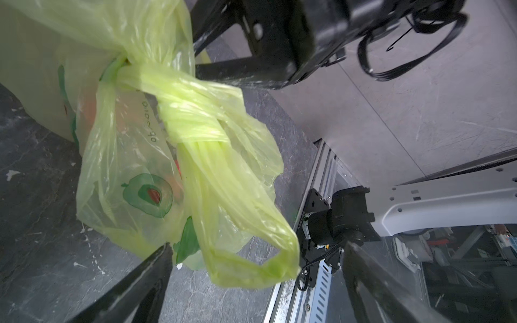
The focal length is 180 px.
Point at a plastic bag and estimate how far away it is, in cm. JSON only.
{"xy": [205, 209], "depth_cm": 9.5}
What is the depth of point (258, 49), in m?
0.094
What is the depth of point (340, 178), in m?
0.597
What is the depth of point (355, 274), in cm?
8.3
